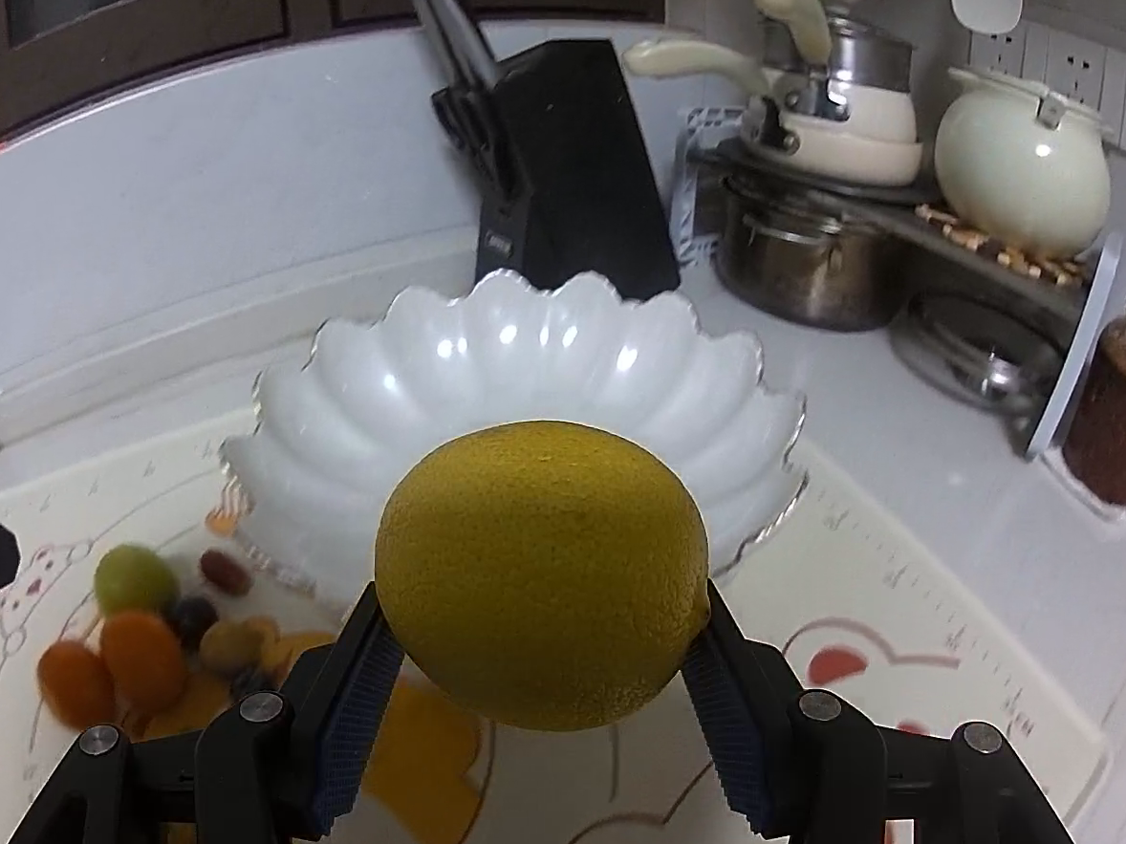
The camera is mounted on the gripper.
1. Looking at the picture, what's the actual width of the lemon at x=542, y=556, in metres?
0.055 m
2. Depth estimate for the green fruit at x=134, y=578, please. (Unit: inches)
9.2 in
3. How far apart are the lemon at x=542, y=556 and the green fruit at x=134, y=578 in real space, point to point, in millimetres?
252 mm
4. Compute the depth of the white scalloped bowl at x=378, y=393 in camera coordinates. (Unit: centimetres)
36.6 cm
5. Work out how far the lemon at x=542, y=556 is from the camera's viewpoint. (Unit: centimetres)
8.5 cm
